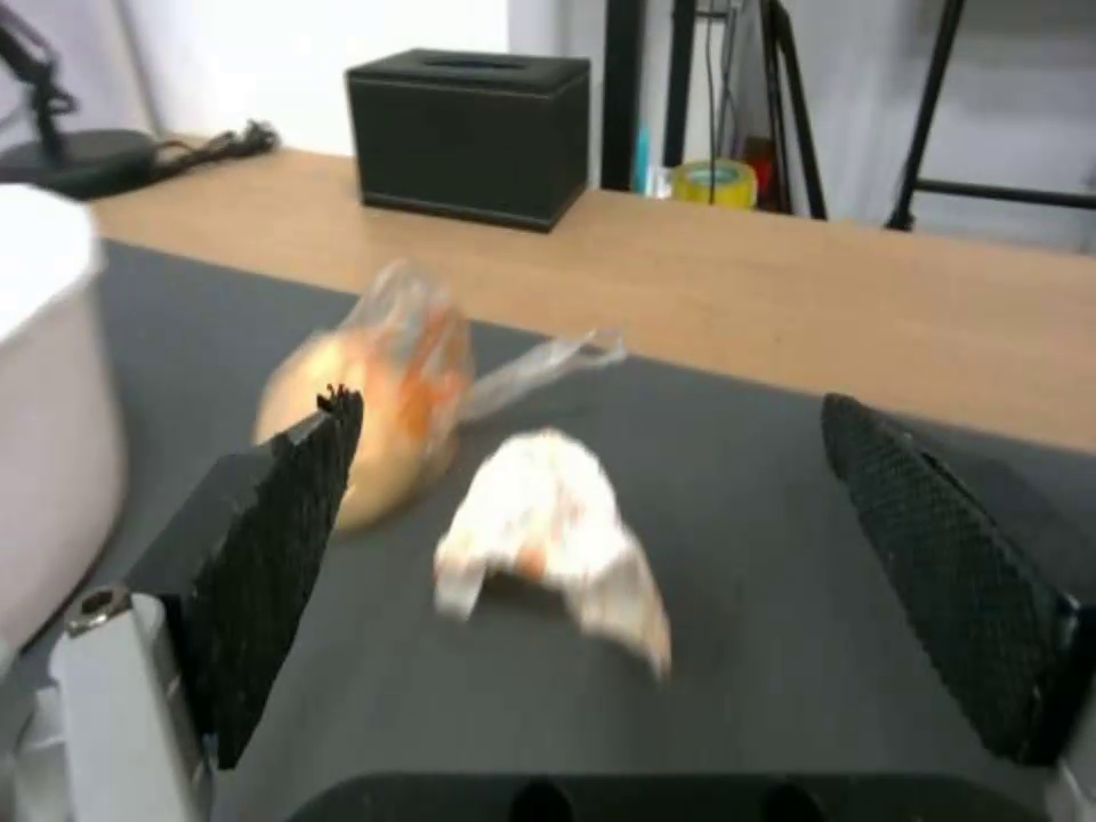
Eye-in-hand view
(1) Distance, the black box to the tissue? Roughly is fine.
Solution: 0.36 m
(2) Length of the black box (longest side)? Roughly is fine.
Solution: 0.22 m
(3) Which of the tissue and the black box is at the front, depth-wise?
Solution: the tissue
